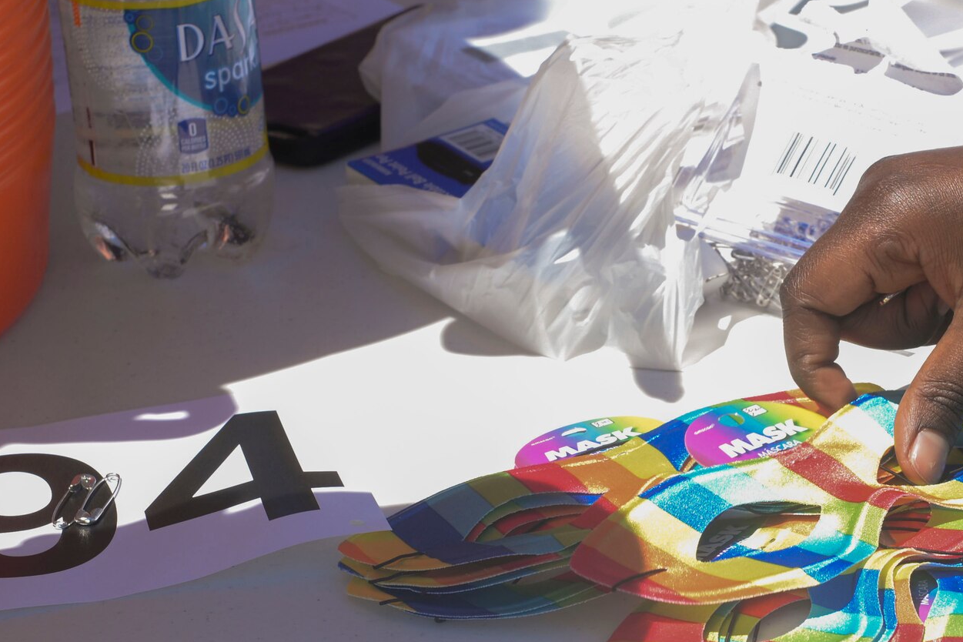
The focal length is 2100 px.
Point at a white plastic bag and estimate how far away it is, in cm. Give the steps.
Position in the image: (568, 206)
Edges: (451, 305), (743, 61)
Span in pixels = √((743 - 451)² + (305 - 61)²) = 381 px
Physical span ≈ 12.3 cm
Depth = focal length × physical span / span in pixels = 2100 × 12.3 / 381 = 67.8 cm
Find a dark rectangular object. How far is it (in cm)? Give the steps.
Position in the image: (320, 101)
Edges: (286, 163), (396, 14)
Span in pixels = √((396 - 286)² + (163 - 14)²) = 185 px
Physical span ≈ 7.1 cm
Depth = focal length × physical span / span in pixels = 2100 × 7.1 / 185 = 80.6 cm
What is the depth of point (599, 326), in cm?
67.1
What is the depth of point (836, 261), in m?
0.613
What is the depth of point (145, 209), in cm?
73.1
